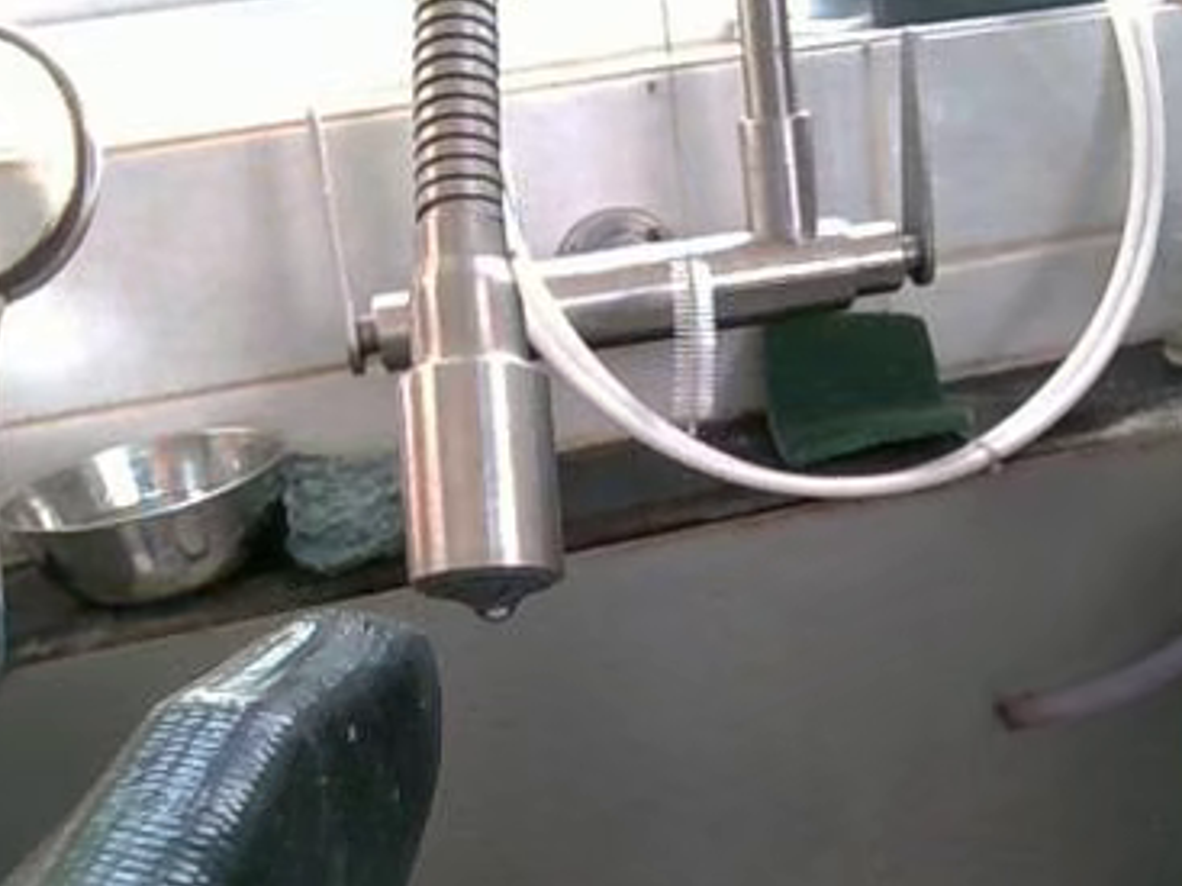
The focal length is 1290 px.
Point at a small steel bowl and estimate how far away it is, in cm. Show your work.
Position in the image: (149, 520)
Endpoints: (27, 547), (279, 493)
Size in pixels = sqrt((279 - 27)^2 + (547 - 493)^2) = 258 px
Actual size ≈ 7.2 cm
Distance from the camera = focal length * actual size / size in pixels = 1290 * 7.2 / 258 = 36.0 cm
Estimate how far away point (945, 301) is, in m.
0.457
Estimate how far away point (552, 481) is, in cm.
19.2
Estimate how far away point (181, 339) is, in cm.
40.7
